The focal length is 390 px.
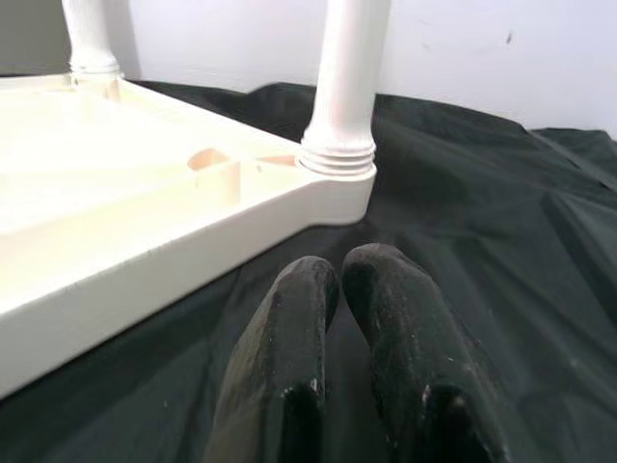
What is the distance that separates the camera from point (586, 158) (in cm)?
40.1

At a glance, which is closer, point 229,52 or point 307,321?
point 307,321

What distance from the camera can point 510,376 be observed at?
0.451 ft

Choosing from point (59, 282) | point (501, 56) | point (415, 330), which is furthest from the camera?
point (501, 56)

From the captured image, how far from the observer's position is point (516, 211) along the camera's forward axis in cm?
25.3

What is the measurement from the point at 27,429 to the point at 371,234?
16.6cm

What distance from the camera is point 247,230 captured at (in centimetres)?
17.7

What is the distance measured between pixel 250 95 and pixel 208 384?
0.34 m

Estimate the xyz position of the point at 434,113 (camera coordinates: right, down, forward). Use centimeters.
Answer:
(13.2, -11.7, 41.1)

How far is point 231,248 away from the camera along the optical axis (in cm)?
17.4

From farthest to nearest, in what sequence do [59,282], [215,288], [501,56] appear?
[501,56] > [215,288] > [59,282]

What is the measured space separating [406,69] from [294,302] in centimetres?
43.1

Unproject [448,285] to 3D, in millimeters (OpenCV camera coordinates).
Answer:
(64, 28, 180)

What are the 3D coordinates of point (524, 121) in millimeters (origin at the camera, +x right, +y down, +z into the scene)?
(254, -122, 459)

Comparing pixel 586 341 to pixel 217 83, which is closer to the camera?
pixel 586 341

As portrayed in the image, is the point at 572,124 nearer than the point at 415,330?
No

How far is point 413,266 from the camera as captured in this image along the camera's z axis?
0.271 ft

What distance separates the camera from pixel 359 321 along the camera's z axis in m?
0.09

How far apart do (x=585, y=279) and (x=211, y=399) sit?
0.19 meters

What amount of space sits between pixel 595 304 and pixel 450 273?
68 millimetres

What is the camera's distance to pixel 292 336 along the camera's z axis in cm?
6.3

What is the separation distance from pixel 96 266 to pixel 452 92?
43.1 cm

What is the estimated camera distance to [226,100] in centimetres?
41.7
